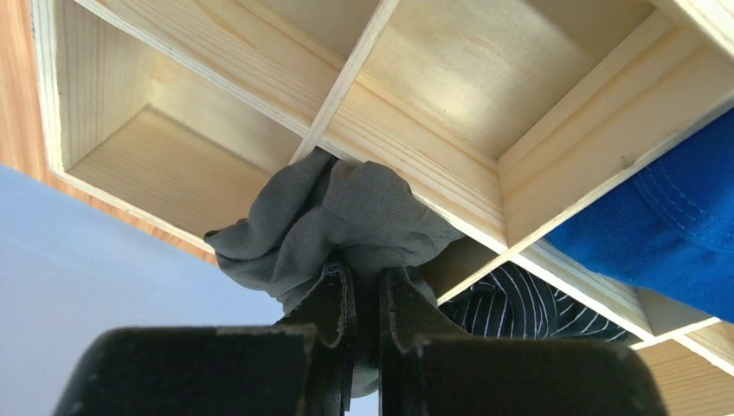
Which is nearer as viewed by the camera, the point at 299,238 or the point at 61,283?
the point at 299,238

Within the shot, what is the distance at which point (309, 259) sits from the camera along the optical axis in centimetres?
12.2

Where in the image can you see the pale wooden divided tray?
(416,165)

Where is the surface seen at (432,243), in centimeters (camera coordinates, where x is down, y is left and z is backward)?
(1.1, -2.0, -12.6)

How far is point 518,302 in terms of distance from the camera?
0.154 meters

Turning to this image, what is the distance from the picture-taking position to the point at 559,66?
0.131 metres

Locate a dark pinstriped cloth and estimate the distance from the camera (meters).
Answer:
(537, 304), 0.155 meters

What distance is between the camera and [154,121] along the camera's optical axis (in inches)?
6.90

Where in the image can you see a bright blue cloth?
(666, 235)

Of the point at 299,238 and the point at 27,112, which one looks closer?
the point at 299,238

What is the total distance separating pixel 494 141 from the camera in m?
0.155

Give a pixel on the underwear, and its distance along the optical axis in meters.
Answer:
[347,211], 0.113 meters

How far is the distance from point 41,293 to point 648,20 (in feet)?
1.165

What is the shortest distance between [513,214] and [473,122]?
0.042 meters

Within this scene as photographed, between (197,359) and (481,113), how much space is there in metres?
0.139

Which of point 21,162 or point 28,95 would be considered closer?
point 28,95

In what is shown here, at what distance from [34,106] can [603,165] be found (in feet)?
0.834

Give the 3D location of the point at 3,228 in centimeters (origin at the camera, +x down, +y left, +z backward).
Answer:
(1.2, 25.6, -25.5)

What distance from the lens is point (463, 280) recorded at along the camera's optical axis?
0.143m

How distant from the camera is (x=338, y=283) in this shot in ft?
0.334

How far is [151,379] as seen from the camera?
31mm
